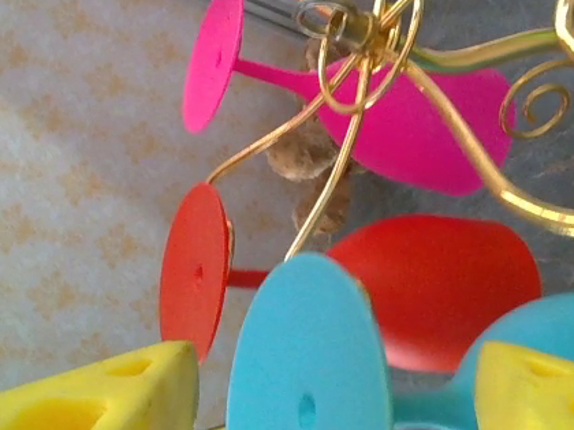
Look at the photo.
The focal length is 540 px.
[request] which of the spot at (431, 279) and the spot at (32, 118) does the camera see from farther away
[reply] the spot at (32, 118)
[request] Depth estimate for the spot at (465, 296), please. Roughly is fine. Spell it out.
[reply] twenty-four centimetres
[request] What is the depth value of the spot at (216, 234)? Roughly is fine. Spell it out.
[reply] twenty-one centimetres
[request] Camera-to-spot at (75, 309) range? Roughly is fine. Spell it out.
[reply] seventy-one centimetres
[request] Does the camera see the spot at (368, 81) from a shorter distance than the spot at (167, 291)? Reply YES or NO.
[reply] YES
